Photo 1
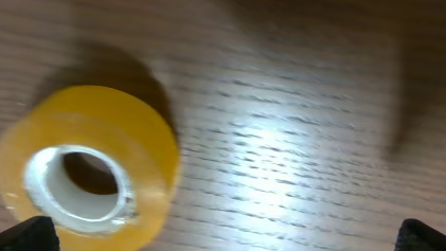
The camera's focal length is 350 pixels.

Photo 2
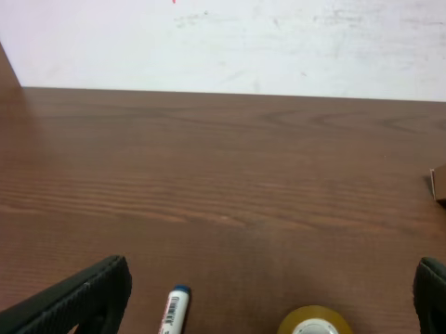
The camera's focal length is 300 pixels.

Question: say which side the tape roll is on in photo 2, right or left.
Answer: right

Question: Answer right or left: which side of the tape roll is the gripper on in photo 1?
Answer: right

